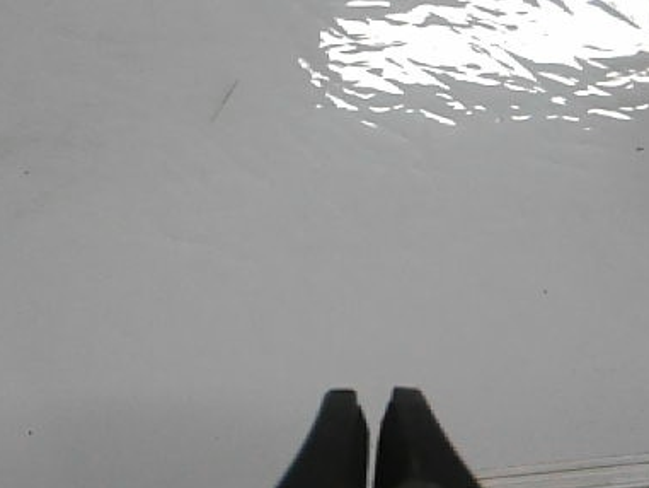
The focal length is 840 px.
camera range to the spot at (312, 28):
30.0 centimetres
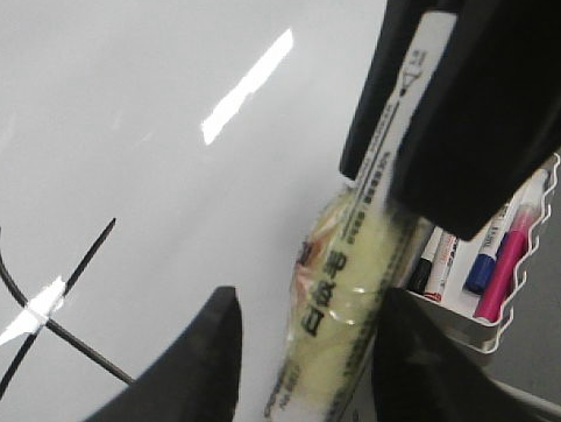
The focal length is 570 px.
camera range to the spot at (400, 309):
10.6 centimetres
